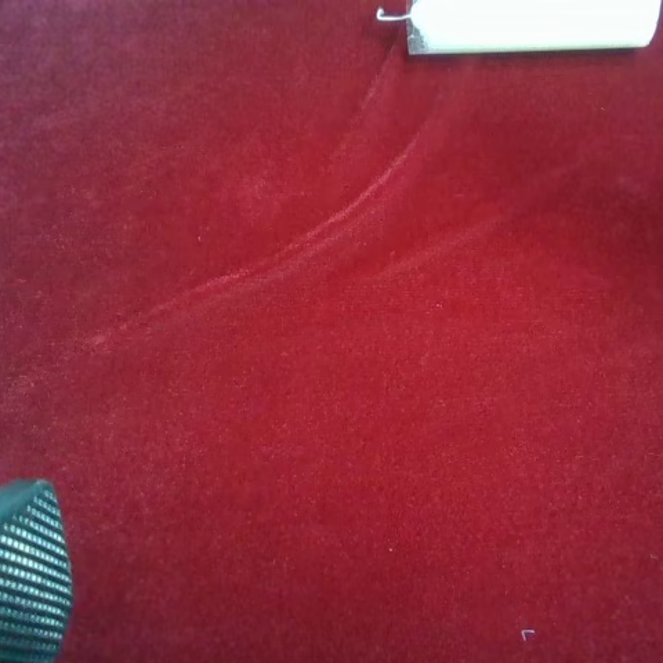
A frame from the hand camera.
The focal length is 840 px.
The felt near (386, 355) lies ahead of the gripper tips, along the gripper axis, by 282 mm.
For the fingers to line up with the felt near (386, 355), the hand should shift 1 mm left.
